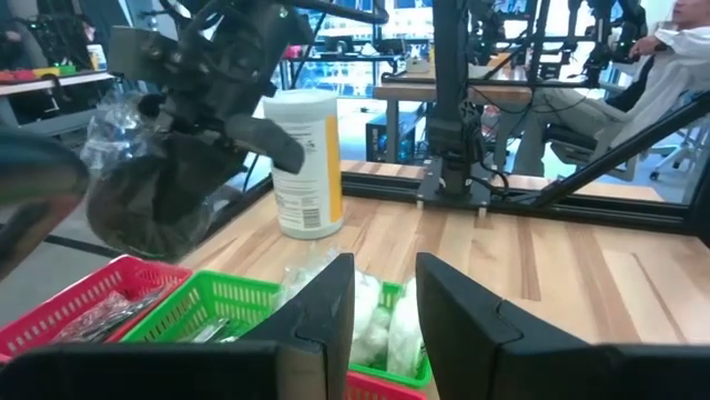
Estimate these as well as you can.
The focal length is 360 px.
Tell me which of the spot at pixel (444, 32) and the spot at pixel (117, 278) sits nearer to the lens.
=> the spot at pixel (117, 278)
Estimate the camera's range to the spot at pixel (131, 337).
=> 32.2 centimetres
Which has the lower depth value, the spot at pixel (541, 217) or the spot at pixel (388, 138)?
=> the spot at pixel (541, 217)
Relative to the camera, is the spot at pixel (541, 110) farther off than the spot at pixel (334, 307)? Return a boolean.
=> true
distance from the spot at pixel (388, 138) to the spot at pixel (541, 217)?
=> 149.3 centimetres
